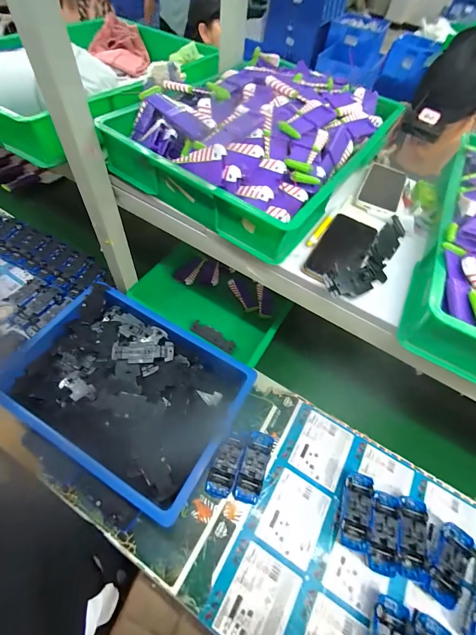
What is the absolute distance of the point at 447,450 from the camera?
70.5 centimetres

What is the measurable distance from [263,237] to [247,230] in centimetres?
2.5

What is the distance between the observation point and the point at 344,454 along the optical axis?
64.2cm

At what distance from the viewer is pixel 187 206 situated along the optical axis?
0.477m

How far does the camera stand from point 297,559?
535 mm

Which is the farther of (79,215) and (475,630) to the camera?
(79,215)

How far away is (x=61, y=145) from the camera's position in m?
0.484

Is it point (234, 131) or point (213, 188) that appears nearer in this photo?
point (213, 188)

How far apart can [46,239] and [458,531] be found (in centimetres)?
121.3

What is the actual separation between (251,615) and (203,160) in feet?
2.403

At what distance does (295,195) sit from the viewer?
1.442 ft

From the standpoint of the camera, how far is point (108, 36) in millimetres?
773

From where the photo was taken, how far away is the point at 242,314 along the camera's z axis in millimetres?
818

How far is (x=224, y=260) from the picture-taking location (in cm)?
51.0

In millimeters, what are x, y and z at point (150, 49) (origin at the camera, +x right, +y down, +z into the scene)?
(-242, -741, 811)

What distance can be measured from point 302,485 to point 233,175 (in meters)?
0.596

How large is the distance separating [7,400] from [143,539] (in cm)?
35.7

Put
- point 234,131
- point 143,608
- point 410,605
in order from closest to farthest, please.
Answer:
point 234,131
point 410,605
point 143,608

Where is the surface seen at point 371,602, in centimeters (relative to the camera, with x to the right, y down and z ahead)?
(23.3, 49.6, 50.9)

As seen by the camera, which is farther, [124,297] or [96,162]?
[124,297]

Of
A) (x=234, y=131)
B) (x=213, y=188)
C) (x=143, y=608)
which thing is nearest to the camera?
(x=213, y=188)

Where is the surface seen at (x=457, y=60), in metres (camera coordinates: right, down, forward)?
(0.530, -0.620, 0.707)

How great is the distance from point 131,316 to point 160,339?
0.351 ft
